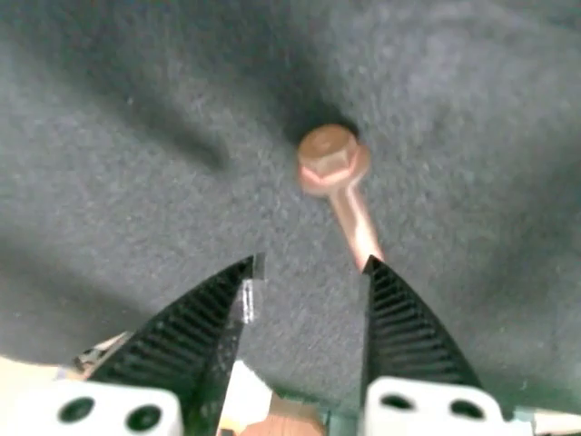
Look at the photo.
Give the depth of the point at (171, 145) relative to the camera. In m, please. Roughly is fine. ~0.13 meters.
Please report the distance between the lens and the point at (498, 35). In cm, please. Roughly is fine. ~9 centimeters.
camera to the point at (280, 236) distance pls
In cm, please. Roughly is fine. ~15 centimeters.
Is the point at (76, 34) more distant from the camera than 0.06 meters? Yes.
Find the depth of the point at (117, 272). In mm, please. ~193 millimeters.
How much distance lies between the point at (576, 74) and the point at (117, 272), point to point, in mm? ~185 millimeters.
